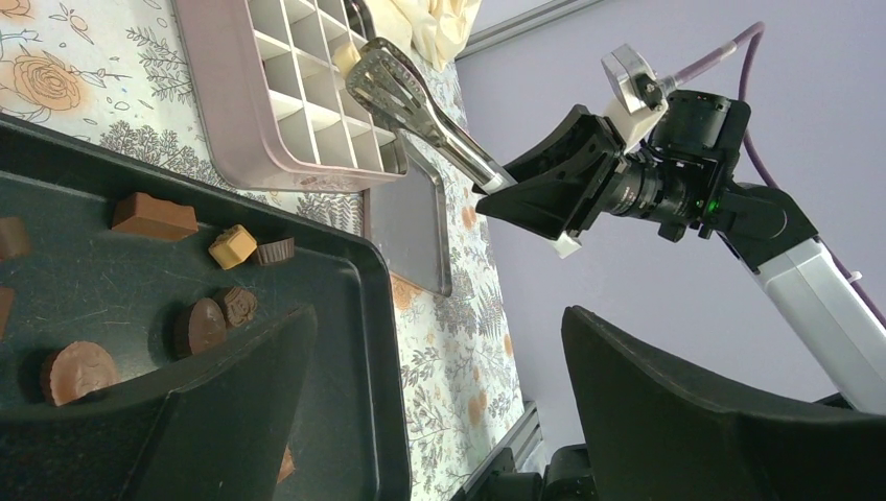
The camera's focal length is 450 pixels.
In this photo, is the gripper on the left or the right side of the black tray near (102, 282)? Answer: right
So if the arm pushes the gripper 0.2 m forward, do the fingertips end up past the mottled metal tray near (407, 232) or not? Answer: no
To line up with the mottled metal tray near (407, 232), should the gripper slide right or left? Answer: left
